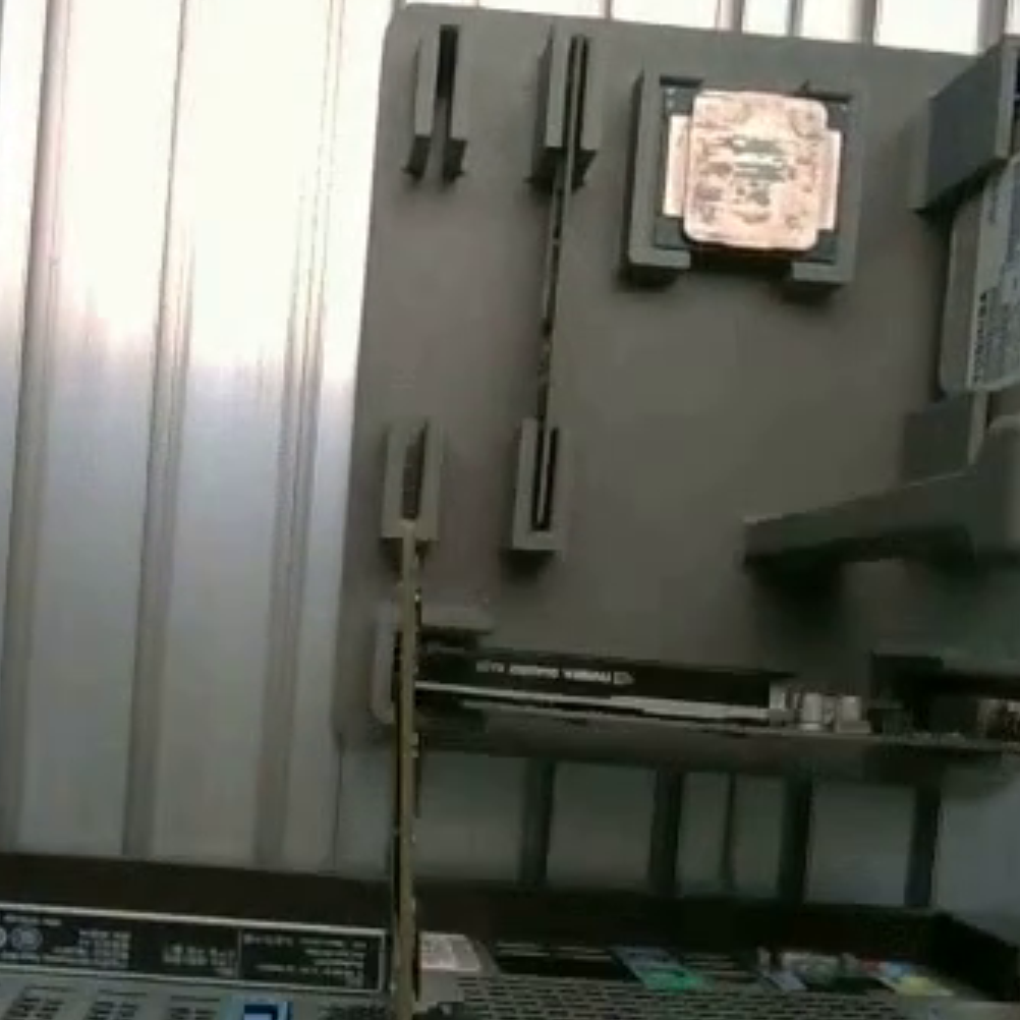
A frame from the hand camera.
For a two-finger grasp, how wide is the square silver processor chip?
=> Best guess: 4.9 cm.
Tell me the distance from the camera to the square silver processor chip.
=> Estimated at 33.6 cm.
